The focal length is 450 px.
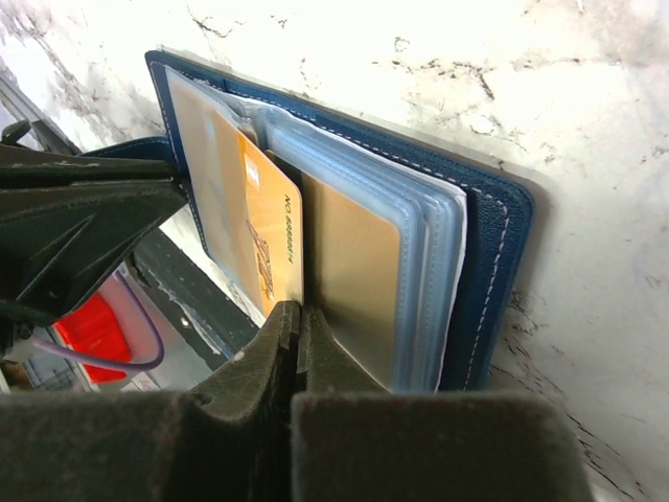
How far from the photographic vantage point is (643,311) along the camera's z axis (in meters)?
0.082

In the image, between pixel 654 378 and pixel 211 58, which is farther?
pixel 211 58

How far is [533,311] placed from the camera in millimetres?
99

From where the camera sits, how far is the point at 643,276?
0.079 meters

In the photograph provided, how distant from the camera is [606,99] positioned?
2.77 inches

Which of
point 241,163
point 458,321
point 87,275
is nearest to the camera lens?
point 458,321

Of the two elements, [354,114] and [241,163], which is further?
[241,163]

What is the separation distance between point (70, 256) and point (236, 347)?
12.0 centimetres

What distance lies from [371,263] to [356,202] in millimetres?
16

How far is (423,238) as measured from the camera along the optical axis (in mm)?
99

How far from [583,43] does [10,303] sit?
0.204 metres

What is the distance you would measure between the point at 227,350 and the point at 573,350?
0.781 feet

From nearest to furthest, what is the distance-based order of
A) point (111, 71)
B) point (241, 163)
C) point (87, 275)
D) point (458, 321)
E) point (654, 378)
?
point (654, 378) → point (458, 321) → point (241, 163) → point (87, 275) → point (111, 71)

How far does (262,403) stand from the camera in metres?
0.069

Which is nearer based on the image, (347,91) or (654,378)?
(654,378)

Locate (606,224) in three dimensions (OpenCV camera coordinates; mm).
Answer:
(47, -5, 79)

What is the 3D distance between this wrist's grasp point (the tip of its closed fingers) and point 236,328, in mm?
128

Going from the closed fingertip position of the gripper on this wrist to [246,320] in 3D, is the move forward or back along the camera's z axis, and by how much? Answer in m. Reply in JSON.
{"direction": "forward", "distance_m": 0.099}

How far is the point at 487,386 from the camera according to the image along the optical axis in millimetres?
122

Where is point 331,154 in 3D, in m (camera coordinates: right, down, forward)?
(-0.001, -0.024, 0.111)

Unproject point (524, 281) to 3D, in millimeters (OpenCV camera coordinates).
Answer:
(40, 7, 98)

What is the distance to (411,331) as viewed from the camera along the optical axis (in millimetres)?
115

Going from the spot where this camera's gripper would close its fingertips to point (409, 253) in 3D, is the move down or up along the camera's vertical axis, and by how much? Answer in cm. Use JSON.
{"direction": "up", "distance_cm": 1.9}

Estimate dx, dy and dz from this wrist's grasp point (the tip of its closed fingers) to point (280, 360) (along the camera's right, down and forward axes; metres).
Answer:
(-0.001, 0.003, -0.055)

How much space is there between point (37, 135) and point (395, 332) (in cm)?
48.2

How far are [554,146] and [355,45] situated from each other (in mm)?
49

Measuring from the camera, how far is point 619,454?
10.0cm
